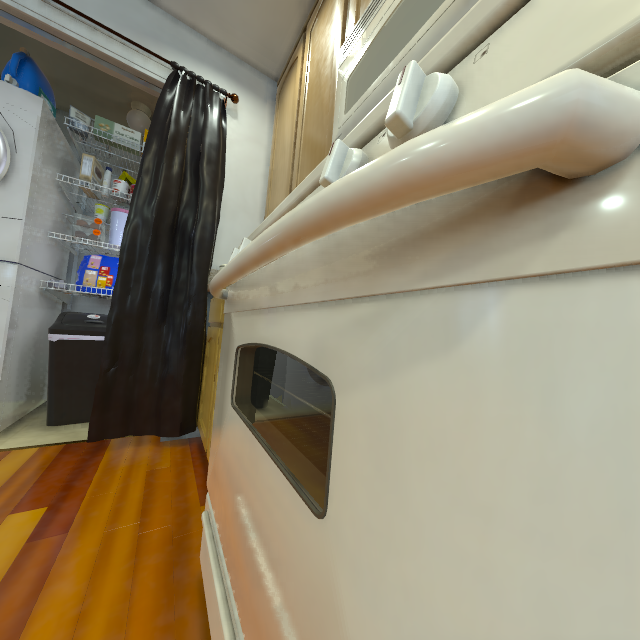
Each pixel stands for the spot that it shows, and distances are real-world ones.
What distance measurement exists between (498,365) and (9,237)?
6.811 ft

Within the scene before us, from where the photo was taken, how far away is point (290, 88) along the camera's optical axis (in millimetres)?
1529

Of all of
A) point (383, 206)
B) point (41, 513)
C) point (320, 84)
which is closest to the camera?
point (383, 206)

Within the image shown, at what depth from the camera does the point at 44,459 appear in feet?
3.736

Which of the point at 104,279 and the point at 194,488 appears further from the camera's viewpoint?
the point at 104,279

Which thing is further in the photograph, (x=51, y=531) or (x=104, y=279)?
(x=104, y=279)

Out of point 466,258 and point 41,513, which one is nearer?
point 466,258

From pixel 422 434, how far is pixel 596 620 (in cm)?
8.1

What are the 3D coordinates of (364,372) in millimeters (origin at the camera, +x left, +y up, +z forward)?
(-36, -42, 200)

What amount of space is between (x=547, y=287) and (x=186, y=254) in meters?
1.609

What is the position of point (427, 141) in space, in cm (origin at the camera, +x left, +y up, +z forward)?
(-4.7, 7.8, 11.0)

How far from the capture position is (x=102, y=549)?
0.726 meters

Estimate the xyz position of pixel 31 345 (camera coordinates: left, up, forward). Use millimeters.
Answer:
(1757, -155, 1521)

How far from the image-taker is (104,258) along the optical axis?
5.712 ft

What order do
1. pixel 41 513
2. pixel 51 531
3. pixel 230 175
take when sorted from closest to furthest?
pixel 51 531, pixel 41 513, pixel 230 175

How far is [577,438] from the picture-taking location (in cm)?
9.6

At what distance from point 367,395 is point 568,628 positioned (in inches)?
5.07

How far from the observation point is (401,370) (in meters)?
0.170

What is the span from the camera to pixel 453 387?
0.139m

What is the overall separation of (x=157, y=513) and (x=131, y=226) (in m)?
1.279

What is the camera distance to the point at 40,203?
1.436 m

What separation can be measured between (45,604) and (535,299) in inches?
43.12

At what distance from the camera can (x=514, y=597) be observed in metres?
0.107
